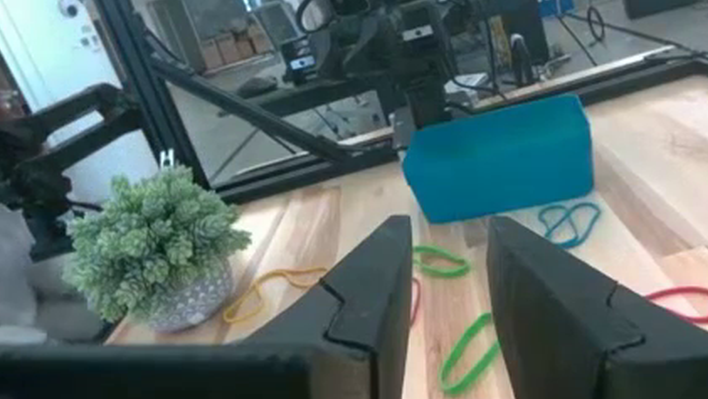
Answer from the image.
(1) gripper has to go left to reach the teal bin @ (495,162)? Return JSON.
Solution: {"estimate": false}
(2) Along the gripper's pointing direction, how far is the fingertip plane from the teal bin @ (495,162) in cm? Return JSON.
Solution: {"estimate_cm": 37.6}
